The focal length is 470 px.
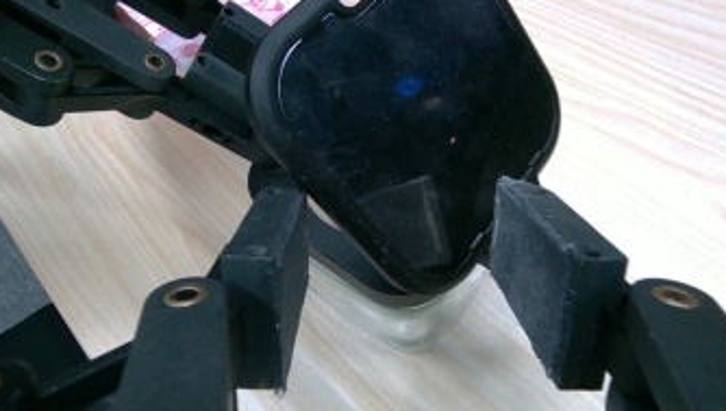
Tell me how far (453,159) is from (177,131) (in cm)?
19.5

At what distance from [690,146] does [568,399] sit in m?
0.140

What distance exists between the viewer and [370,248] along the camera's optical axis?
13.2 centimetres

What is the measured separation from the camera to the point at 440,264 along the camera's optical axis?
0.465 ft

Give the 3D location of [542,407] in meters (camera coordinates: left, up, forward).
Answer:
(-0.069, -0.078, 0.185)

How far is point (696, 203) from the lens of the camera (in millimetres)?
217

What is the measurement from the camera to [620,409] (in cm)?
6.9

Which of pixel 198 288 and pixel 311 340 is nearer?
pixel 198 288

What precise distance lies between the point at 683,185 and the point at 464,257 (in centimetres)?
14.5

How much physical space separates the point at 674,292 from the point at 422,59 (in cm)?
8.6

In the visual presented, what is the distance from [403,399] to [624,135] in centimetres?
16.9

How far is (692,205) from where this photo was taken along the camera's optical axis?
0.216m

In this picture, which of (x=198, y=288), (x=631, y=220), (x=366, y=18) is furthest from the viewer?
(x=631, y=220)

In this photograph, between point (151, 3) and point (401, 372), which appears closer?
point (151, 3)

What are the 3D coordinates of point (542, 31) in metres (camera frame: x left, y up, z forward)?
(-0.108, 0.105, 0.279)

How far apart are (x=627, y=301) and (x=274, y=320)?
5.2cm

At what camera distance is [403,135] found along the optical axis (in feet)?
0.428

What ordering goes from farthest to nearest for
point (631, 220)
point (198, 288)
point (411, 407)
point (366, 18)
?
point (631, 220)
point (411, 407)
point (366, 18)
point (198, 288)

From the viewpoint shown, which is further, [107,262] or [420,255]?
[107,262]

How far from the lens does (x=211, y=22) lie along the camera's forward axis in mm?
136

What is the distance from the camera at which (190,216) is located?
0.245 meters

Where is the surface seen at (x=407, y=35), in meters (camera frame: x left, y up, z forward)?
(-0.012, 0.046, 0.127)

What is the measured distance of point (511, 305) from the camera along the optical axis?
9.5 centimetres
